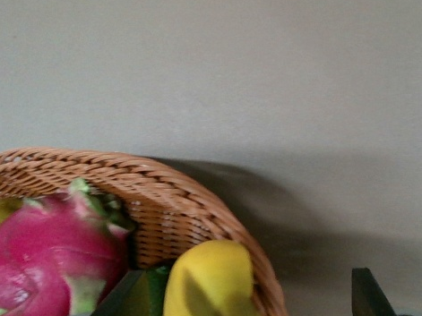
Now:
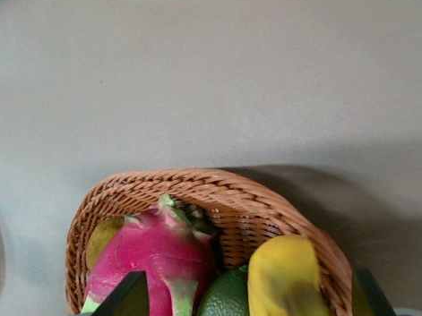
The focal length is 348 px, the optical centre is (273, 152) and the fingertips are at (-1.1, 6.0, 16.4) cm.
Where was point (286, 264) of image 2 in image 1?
[219, 273]
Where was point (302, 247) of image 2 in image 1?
[238, 255]
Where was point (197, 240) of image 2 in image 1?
[111, 234]
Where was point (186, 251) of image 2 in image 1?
[97, 245]
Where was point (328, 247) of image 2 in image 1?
[260, 256]
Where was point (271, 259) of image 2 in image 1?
[202, 265]
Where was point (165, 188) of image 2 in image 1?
[81, 171]
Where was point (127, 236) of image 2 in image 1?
[23, 222]
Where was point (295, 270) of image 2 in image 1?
[229, 281]
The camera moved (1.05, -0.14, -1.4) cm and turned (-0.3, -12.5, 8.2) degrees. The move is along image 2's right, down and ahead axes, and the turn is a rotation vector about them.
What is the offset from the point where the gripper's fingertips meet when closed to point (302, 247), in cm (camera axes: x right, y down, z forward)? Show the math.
In image 1: (238, 255)
Lens distortion: small
Corrected for the turn = (238, 255) rotated by (0.3, 12.5, -8.2) degrees = (329, 252)
Disparity in x = 329 − 302 = 27 px
Pixels from centre = 329 − 273 = 56 px
Depth = (focal length × move right − pixels from centre × move ahead) / disparity = (348 × 1.05 − 56 × (-1.4)) / 27 = (365.4 − (-78.4)) / 27 = 443.8 / 27 = 16.4 cm
Right of the camera = (x − centre x) × depth / focal length = (302 − 273) × 16.4 / 348 = 1.4 cm
Down from the camera = (y − centre y) × depth / focal length = (247 − 152) × 16.4 / 348 = 4.5 cm
Offset = (right, down, depth) − fingertips = (1.4, 4.5, 16.4) − (-1.1, 6.0, 16.4) = (2.5, -1.5, 0.0) cm
Is that point where the fingertips would close? maybe
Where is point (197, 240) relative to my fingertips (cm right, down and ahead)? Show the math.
In image 1: (111, 234)
Lens distortion: small, but the point shifts too little to triangulate reliably
Estimated depth ≈ 28.4 cm
Right of the camera = (x − centre x) × depth / focal length = (197 − 273) × 28.4 / 348 = -6.2 cm
Down from the camera = (y − centre y) × depth / focal length = (240 − 152) × 28.4 / 348 = 7.2 cm
Offset = (right, down, depth) − fingertips = (-6.2, 7.2, 28.4) − (-1.1, 6.0, 16.4) = (-5.1, 1.2, 12.0) cm
Is that point where the fingertips would close? no
